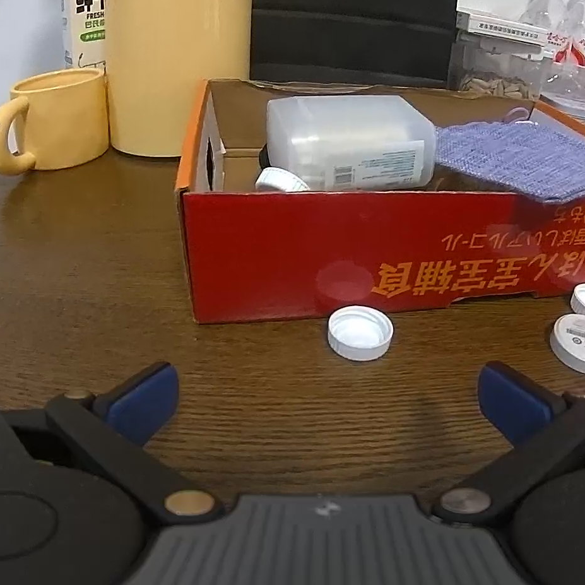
Claim one: the yellow mug is bigger than the white cap near (361, 333). Claim two: the white cap near (361, 333) is bigger than the yellow mug. Which claim is true, claim two or claim one?
claim one

Taking x as the pixel column, increasing rightward, which object would argmin over x return: the yellow mug or the white cap near (361, 333)?
the yellow mug

Would it be accurate to say the yellow mug is farther from the camera than the white cap near (361, 333)?
yes

If the yellow mug were in the middle of the frame, which direction, right or left, would the camera turn to put the white cap near (361, 333) there instead?
right

Would it be accurate to say the white cap near (361, 333) is farther from the camera than the yellow mug?
no

